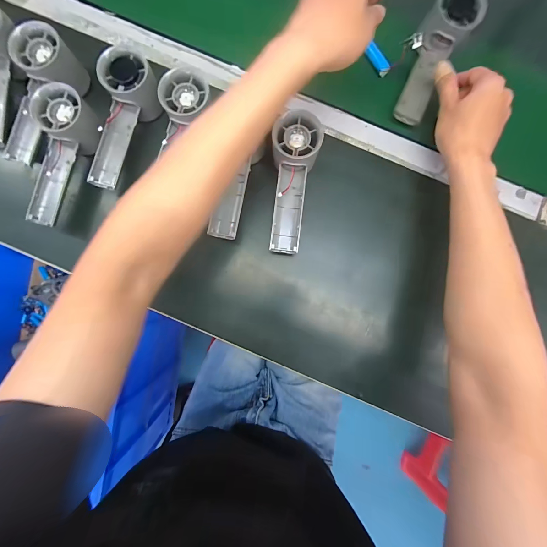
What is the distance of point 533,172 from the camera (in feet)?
1.727

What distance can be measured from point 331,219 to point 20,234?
1.851 feet

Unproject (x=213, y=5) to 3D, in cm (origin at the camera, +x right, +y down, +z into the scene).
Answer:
(-16.0, -71.6, 68.7)

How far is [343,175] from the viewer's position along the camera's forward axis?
1.574 ft

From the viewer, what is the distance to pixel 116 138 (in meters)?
0.320

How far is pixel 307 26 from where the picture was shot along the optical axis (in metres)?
0.213

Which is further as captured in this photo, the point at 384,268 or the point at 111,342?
the point at 384,268

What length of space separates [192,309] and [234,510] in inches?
11.67

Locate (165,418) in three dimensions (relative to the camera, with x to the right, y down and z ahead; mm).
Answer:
(-284, 379, 674)

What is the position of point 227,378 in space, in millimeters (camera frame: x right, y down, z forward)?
(-86, 194, 476)

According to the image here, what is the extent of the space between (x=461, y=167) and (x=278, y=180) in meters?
0.201

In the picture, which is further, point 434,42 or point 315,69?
point 434,42

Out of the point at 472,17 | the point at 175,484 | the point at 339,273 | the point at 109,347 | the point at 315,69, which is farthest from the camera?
the point at 339,273

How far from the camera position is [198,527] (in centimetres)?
26.8

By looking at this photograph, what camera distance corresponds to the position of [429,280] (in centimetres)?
35.5

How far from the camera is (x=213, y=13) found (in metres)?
0.696

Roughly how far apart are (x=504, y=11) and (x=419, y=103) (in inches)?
27.18

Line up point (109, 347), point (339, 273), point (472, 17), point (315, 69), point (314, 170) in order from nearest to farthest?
point (109, 347) → point (315, 69) → point (472, 17) → point (314, 170) → point (339, 273)

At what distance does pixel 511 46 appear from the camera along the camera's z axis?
0.683 m

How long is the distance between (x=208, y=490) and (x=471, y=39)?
47.21 inches

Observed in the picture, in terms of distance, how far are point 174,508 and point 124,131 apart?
1.413ft

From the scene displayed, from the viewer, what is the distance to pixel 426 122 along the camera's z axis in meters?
0.340

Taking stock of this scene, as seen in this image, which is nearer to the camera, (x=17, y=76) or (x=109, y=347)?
(x=109, y=347)
